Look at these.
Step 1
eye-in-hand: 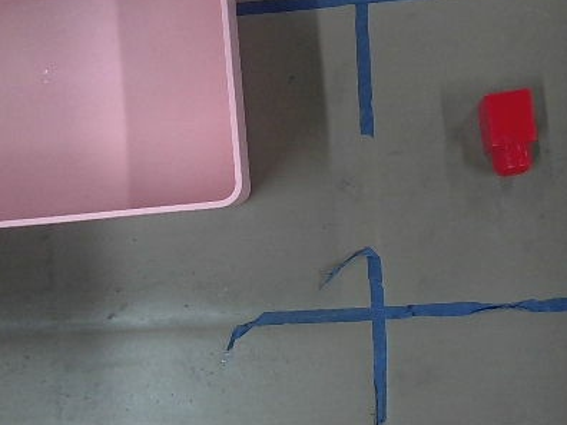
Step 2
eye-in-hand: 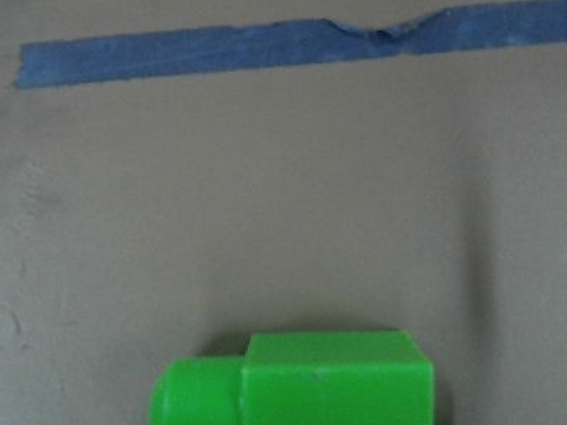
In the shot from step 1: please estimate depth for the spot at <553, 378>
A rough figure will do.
48 centimeters
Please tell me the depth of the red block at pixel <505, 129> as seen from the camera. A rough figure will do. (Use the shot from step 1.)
46 centimeters
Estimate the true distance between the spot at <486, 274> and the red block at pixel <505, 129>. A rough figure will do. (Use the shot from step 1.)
11 centimeters
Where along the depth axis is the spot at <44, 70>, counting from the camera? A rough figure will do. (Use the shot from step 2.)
16 centimeters
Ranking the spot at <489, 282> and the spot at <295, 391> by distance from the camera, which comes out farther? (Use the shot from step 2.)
The spot at <489, 282>
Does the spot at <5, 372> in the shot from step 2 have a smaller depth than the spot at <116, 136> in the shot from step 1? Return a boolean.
True
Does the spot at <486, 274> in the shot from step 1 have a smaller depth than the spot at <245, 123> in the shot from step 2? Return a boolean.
False
